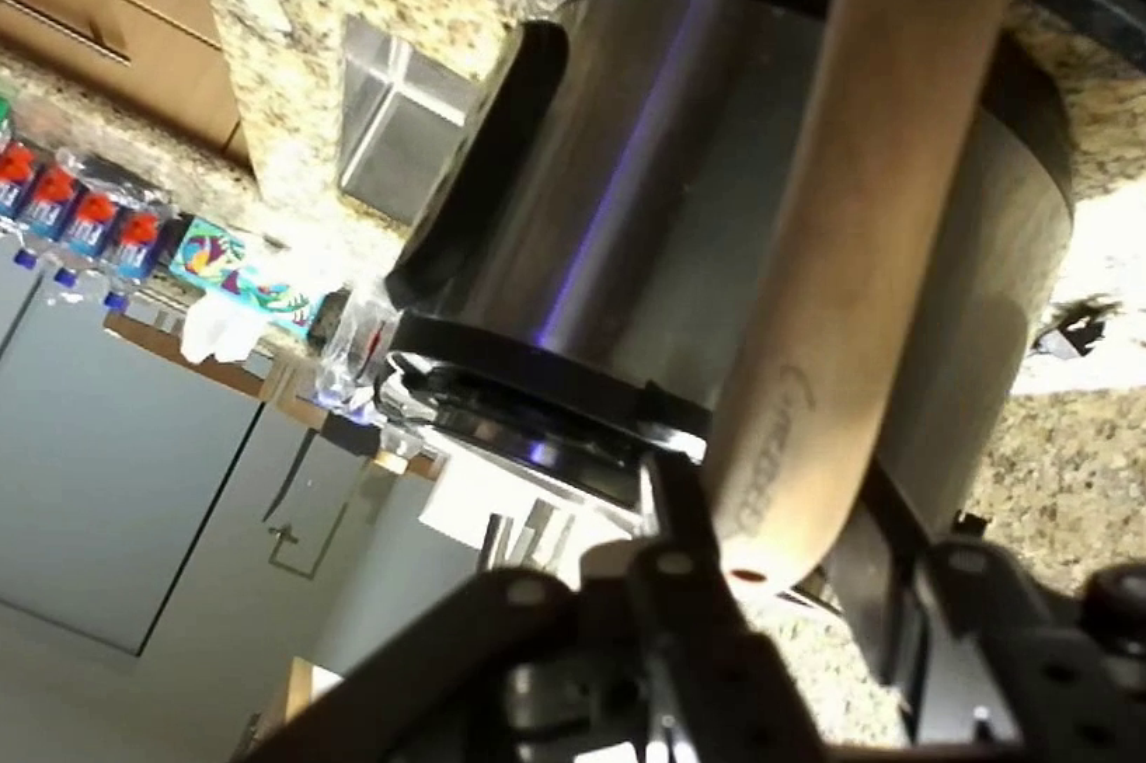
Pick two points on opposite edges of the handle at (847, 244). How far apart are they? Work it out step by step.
True size ~ 2.2 cm
Opposite edges: (775, 225), (924, 266)
Size in the image = sqrt((924 - 775)**2 + (266 - 225)**2) = 155 px
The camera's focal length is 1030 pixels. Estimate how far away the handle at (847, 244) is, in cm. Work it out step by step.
Distance = focal length * true size / size in the image = 1030 * 2.2 / 155 = 14.6 cm
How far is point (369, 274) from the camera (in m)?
1.420
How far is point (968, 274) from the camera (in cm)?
35.0
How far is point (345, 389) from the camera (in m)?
1.604
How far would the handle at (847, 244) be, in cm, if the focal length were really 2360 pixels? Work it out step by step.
Distance = focal length * true size / size in the image = 2360 * 2.2 / 155 = 33.5 cm
